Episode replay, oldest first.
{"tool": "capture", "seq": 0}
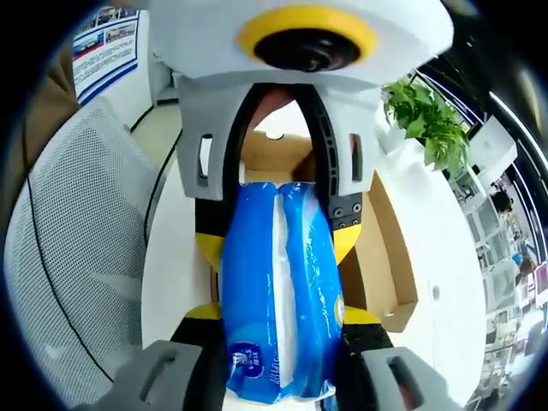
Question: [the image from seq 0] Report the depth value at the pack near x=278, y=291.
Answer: 0.074 m

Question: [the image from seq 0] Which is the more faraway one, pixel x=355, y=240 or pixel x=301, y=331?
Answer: Pixel x=355, y=240

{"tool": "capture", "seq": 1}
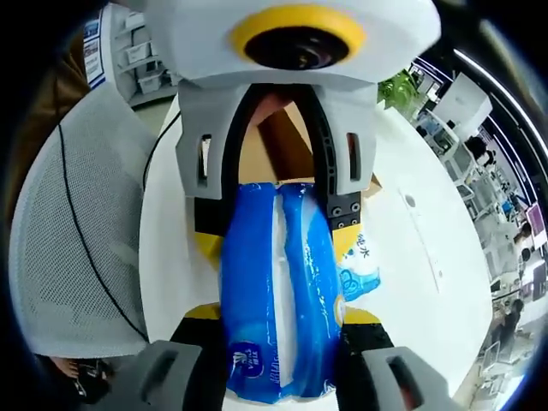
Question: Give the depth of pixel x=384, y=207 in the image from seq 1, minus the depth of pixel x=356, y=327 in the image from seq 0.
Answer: 0.281 m

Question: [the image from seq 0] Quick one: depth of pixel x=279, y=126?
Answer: 0.430 m

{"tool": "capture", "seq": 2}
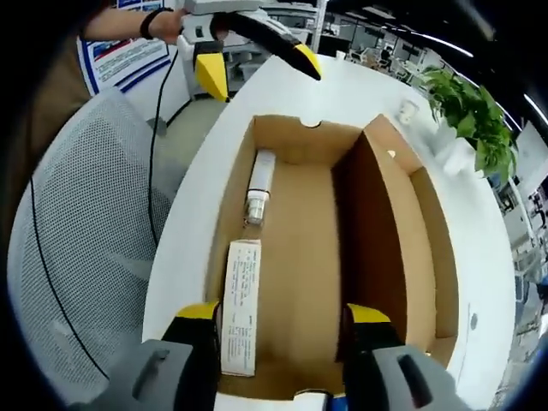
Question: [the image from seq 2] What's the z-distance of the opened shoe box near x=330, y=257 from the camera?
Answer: 0.214 m

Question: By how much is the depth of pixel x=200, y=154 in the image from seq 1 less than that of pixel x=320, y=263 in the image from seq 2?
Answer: 0.130 m

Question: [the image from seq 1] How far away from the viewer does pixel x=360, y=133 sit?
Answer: 0.076 m

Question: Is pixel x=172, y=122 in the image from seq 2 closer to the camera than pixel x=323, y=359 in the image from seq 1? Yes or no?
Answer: No

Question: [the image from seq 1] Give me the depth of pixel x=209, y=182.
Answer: 0.085 m

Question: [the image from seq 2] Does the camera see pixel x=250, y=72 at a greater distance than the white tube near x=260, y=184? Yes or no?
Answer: Yes

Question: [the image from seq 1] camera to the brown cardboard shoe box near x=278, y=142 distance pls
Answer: 0.320 m

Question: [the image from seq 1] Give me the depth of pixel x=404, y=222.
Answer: 0.351 m

